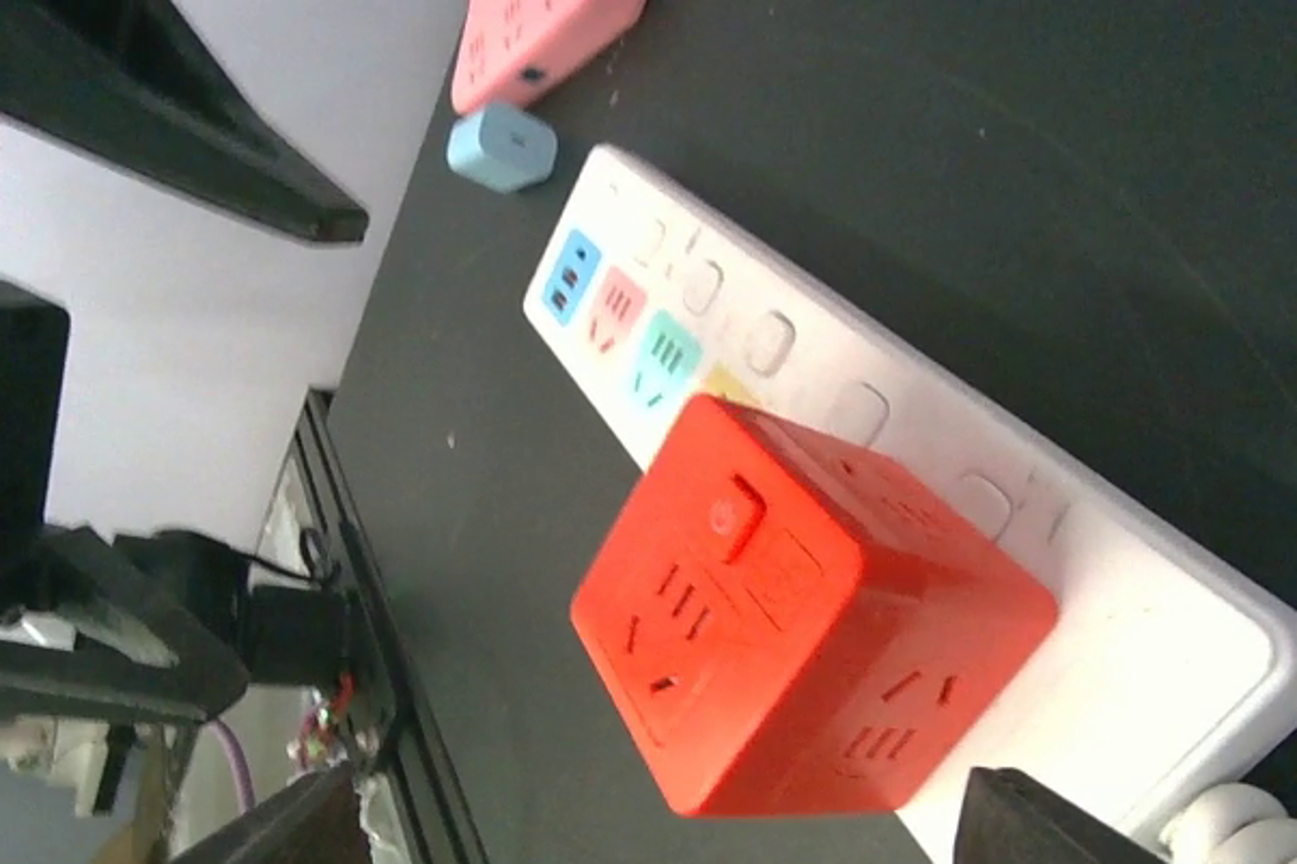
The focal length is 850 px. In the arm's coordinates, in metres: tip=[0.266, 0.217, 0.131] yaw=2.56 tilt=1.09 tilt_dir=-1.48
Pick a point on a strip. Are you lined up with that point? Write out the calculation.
Strip: at (1166, 584)
Going straight down, the gripper lands at: (1131, 801)
Error right in the image ≈ 0.025 m
Error up in the image ≈ 0.035 m
Image right, in the arm's axes = (cos(yaw), sin(yaw)) = (cos(2.56), sin(2.56)) = (-0.836, 0.549)
Image up, in the arm's axes = (-sin(yaw), cos(yaw)) = (-0.549, -0.836)
Move = error right * image right + error up * image up = 0.025 * (-0.836, 0.549) + 0.035 * (-0.549, -0.836) = (-0.040, -0.016) m
Target = tip + move = (0.266, 0.217) + (-0.040, -0.016) = (0.226, 0.201) m
Distance to move = sqrt((-0.040)^2 + (-0.016)^2) = 0.043 m
Lined up (within 0.02 m)? 0.043 >= 0.02, so no
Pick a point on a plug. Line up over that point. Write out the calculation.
Plug: at (811, 649)
Going straight down, the gripper lands at: (1131, 801)
Error right in the image ≈ -0.008 m
Error up in the image ≈ 0.023 m
Image right, in the arm's axes = (cos(yaw), sin(yaw)) = (cos(2.56), sin(2.56)) = (-0.836, 0.549)
Image up, in the arm's axes = (-sin(yaw), cos(yaw)) = (-0.549, -0.836)
Move = error right * image right + error up * image up = -0.008 * (-0.836, 0.549) + 0.023 * (-0.549, -0.836) = (-0.006, -0.024) m
Target = tip + move = (0.266, 0.217) + (-0.006, -0.024) = (0.260, 0.193) m
Distance to move = sqrt((-0.006)^2 + (-0.024)^2) = 0.025 m
Lined up before moving (within 0.02 m)? 0.025 >= 0.02, so no
